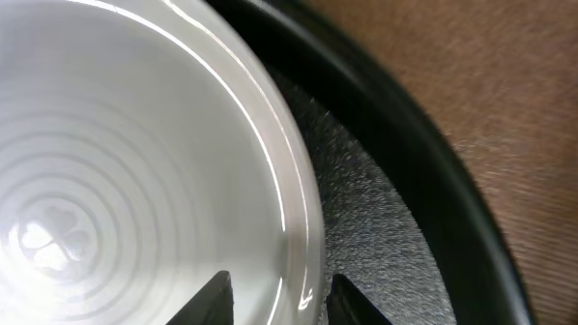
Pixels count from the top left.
Along where the gripper points, the separation between its tips and the plate at (144, 190) is 2.5 centimeters.
In the wrist view, the vertical jog that puts the tool tip in line with the plate at (144, 190) is 2.0 centimeters up.
For the fingers to line up with the plate at (144, 190), the hand should shift 4.7 centimeters left.
